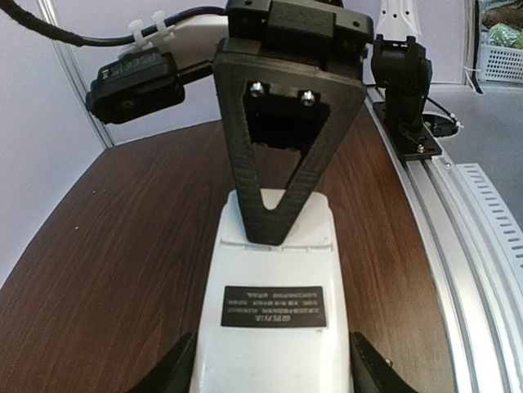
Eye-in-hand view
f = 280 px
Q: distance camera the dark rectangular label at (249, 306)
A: about 0.094m
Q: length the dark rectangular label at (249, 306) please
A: about 0.036m
